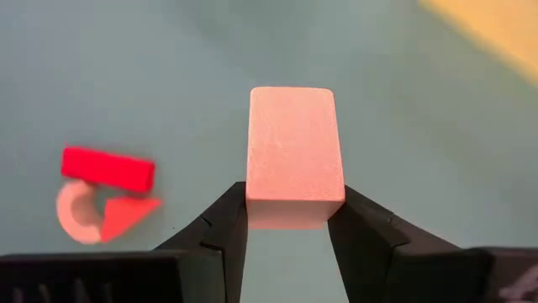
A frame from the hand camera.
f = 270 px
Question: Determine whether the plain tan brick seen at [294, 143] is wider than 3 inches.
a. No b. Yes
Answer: a. No

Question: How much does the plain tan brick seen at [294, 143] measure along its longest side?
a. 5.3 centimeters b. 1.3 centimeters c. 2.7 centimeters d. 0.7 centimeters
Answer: a. 5.3 centimeters

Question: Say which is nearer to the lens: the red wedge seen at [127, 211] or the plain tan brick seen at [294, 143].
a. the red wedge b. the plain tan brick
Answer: b. the plain tan brick

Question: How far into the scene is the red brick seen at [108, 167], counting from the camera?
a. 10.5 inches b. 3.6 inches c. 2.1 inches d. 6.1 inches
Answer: a. 10.5 inches

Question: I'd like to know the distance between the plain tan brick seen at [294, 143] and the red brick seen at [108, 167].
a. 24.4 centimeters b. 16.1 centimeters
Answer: a. 24.4 centimeters

